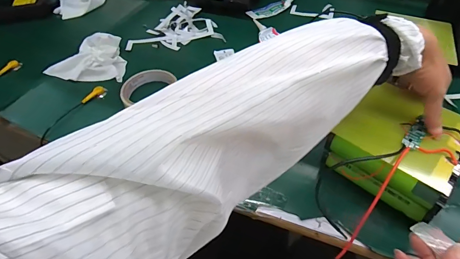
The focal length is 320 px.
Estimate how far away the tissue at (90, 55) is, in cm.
59.3
